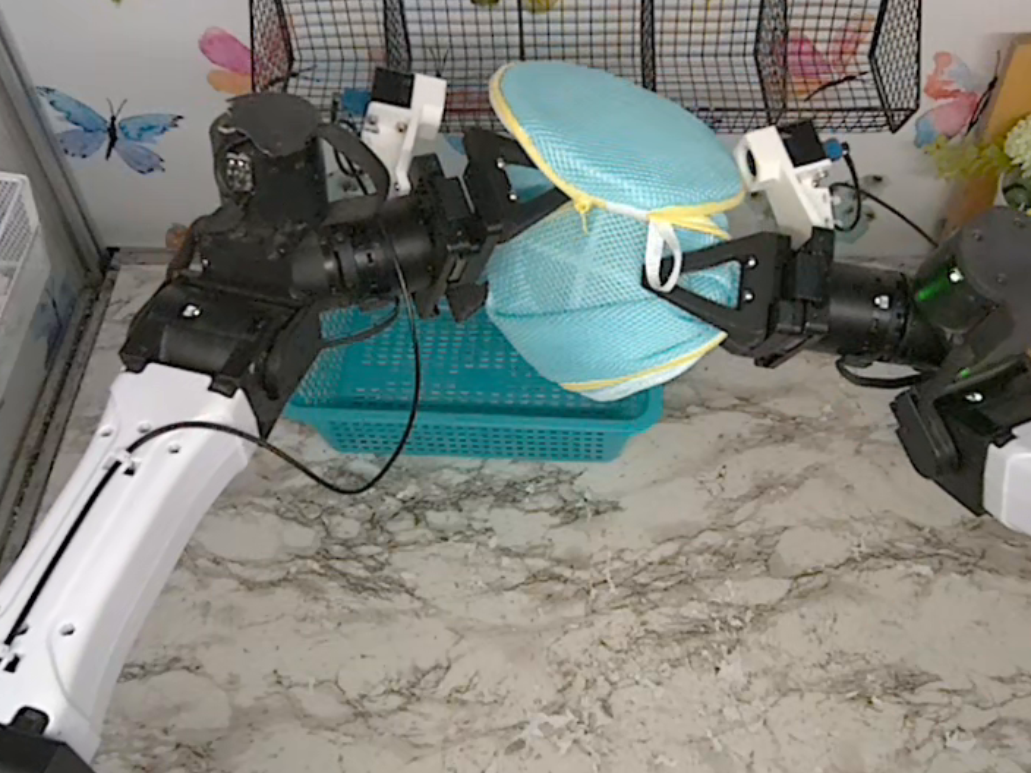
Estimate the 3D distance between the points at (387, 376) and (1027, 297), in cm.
70.5
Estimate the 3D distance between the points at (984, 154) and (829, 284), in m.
0.514
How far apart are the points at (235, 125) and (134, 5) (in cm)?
55.8
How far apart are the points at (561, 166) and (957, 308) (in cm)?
23.1
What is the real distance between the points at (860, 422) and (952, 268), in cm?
51.9
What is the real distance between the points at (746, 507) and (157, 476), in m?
0.647
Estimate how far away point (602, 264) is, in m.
0.662
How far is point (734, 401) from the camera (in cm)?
111.5
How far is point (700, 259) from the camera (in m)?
0.664
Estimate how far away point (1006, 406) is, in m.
0.636
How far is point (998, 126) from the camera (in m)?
1.049
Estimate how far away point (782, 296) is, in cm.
64.3
